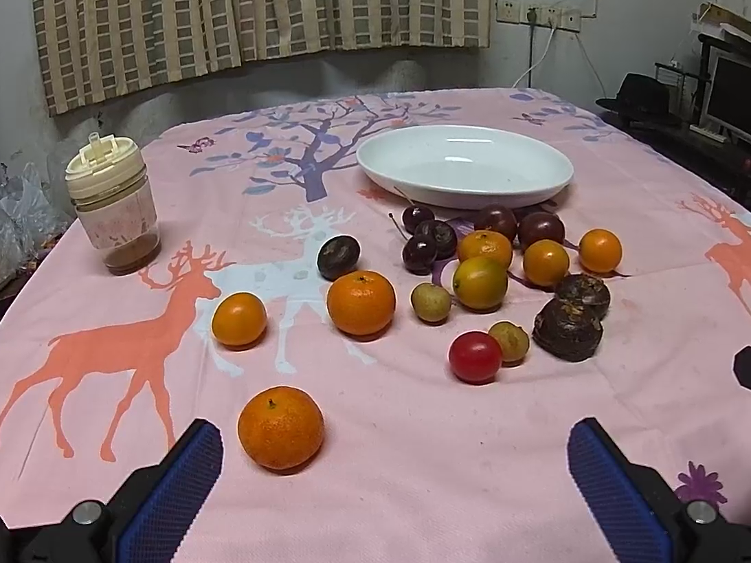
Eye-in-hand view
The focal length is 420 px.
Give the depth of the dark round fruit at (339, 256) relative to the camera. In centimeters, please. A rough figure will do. About 32 centimeters.
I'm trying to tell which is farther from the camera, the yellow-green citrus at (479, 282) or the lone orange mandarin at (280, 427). The yellow-green citrus.
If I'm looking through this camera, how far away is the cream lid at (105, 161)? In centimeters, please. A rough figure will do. About 31 centimeters.
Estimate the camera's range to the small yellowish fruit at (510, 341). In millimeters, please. About 249 millimeters.
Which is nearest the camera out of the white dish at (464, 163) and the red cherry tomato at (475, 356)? The red cherry tomato.
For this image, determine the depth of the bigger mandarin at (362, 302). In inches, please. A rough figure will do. About 11 inches.
